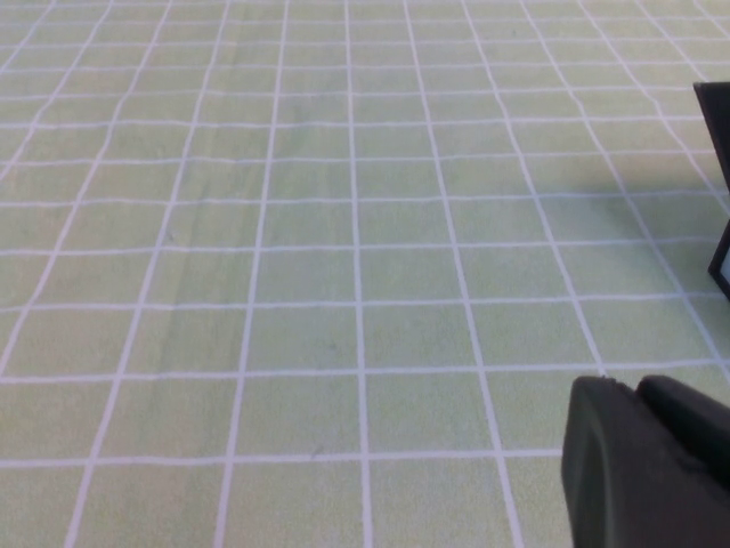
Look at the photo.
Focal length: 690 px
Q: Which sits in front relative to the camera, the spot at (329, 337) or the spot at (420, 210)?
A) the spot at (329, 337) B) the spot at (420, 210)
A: A)
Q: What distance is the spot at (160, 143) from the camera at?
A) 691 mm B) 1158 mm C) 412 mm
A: C)
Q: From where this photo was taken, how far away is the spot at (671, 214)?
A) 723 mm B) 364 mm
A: B)
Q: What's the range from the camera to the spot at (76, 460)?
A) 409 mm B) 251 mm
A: B)
